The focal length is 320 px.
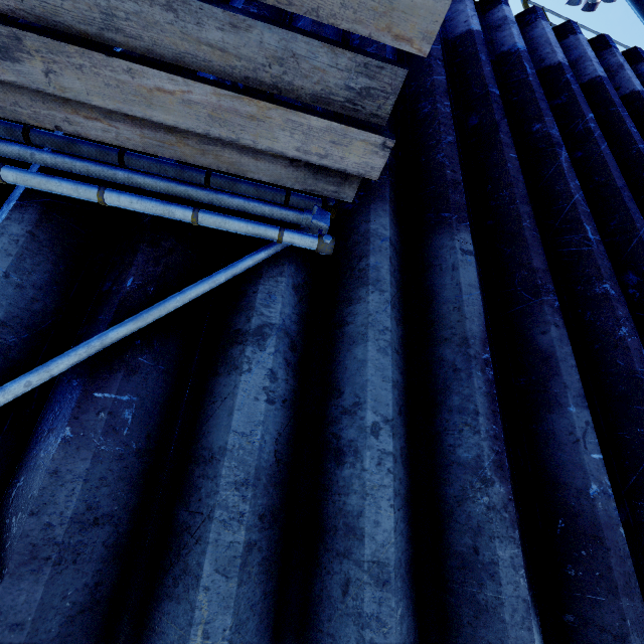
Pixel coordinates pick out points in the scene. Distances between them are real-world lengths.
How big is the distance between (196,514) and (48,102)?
1.49 m

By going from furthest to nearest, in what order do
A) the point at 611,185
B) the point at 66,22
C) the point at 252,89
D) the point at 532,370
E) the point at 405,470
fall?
the point at 611,185 > the point at 252,89 > the point at 532,370 > the point at 405,470 > the point at 66,22

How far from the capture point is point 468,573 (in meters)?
1.17

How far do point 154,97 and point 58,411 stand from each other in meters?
1.08

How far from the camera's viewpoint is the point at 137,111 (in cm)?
108

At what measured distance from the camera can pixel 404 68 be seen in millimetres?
946

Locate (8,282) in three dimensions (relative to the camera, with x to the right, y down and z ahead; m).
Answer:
(-1.14, -0.14, 1.17)

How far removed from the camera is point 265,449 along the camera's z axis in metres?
1.14

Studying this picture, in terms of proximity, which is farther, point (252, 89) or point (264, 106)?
point (252, 89)

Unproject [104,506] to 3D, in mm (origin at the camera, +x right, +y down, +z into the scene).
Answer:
(-677, 573, 1000)

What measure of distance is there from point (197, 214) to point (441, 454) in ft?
4.67

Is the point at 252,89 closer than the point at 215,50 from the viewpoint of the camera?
No

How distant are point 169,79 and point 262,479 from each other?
132 centimetres

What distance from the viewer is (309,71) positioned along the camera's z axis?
3.18 feet

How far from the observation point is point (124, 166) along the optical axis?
1367mm

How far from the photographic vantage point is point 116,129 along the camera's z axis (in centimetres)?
119

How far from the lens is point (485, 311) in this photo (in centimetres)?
173

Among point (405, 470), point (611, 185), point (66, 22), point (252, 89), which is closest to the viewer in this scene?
point (66, 22)

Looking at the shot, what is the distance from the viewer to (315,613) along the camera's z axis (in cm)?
105

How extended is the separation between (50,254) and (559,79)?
4.45m

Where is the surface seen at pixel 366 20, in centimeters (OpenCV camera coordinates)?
(12, -81, 87)

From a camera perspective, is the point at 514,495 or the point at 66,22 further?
the point at 514,495

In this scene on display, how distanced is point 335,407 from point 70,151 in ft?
4.97
